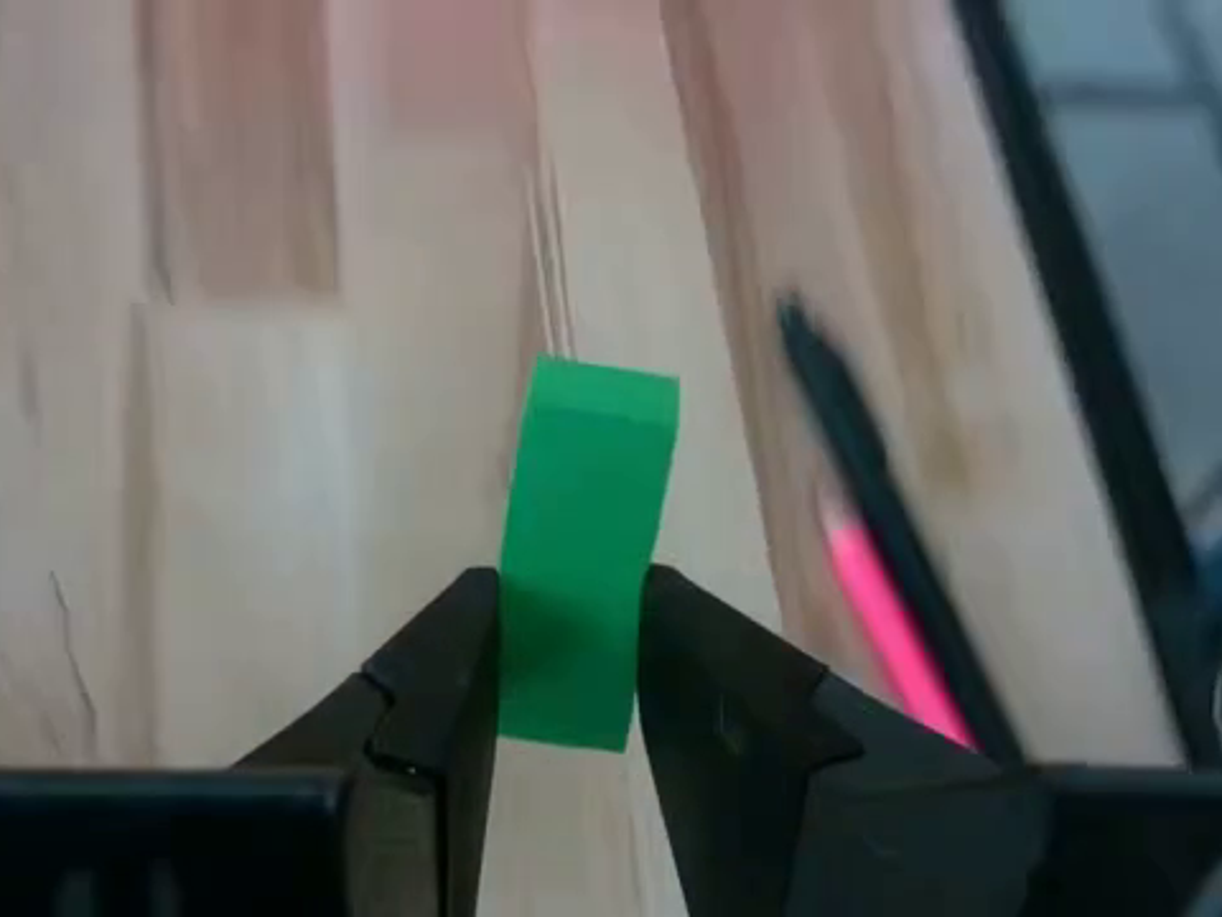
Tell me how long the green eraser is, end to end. 4.4 centimeters
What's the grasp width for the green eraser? 1.6 centimeters
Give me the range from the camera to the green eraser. 8.9 centimeters
